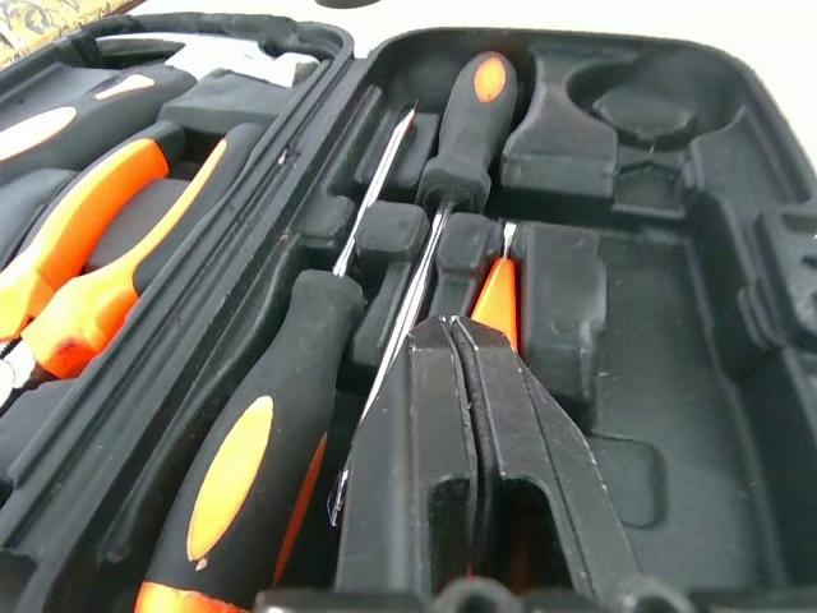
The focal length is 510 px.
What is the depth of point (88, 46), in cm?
22.2
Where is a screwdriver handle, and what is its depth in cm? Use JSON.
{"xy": [217, 554], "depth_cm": 8.5}
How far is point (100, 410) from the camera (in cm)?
9.9
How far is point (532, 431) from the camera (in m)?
0.063
